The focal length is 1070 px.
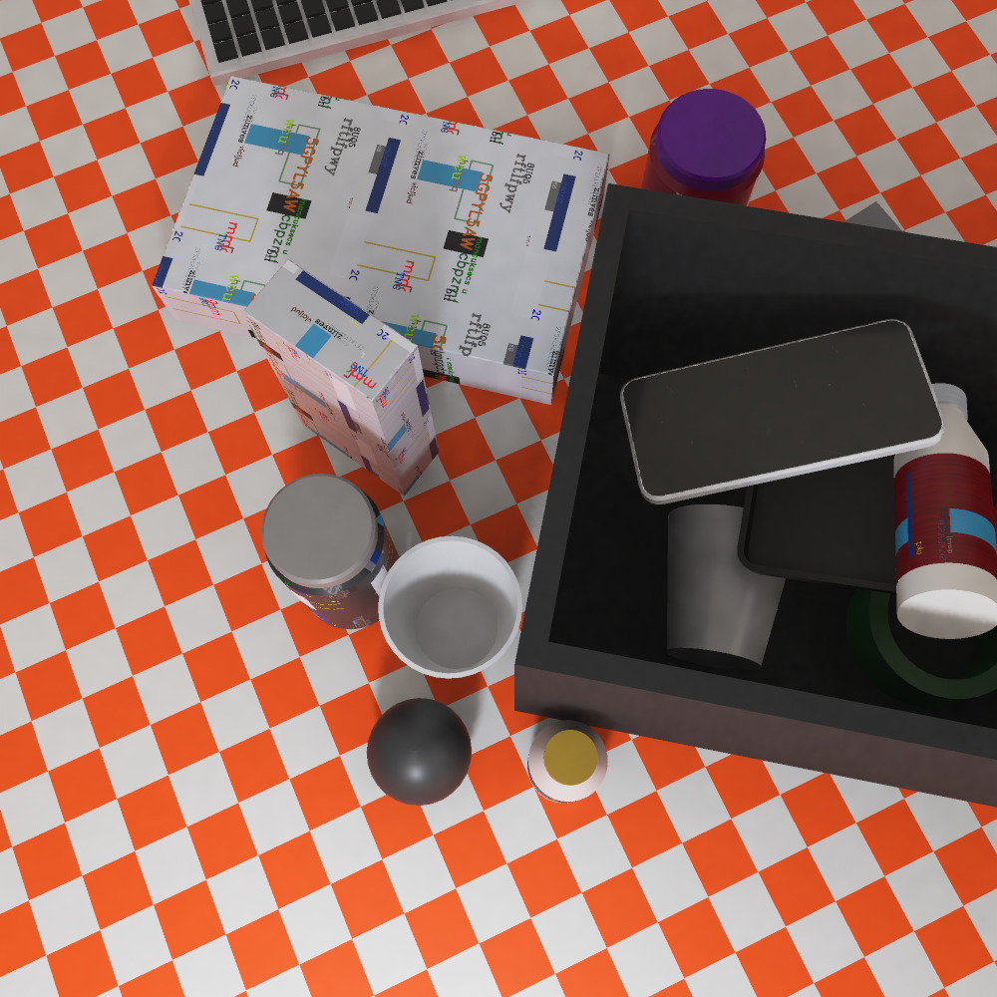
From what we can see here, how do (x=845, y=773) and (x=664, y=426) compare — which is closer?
(x=664, y=426)

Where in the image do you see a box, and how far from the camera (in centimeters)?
(392, 229), 75.1 centimeters

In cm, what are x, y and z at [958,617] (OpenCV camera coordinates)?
(22.5, 5.8, 52.4)

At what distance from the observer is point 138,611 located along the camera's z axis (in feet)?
2.399

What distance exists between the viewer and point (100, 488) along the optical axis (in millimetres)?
757

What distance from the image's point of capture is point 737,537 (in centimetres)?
65.4

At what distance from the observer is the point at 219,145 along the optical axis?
773 mm

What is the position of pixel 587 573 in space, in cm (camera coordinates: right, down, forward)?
(6.1, 5.1, 73.1)

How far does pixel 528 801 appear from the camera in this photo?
0.692 meters

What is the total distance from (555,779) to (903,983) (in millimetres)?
266

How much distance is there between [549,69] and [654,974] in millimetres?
664

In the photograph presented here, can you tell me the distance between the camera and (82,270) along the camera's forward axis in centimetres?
80.7

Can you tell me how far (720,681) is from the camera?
1.622ft

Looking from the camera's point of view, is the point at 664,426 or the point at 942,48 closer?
the point at 664,426

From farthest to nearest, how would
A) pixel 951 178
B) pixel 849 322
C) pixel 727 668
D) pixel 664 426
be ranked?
pixel 951 178, pixel 727 668, pixel 849 322, pixel 664 426

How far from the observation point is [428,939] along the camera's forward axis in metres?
0.669

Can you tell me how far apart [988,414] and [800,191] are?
0.746ft

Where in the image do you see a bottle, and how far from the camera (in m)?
[946,530], 0.525 m

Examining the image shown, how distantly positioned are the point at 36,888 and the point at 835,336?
59.1cm
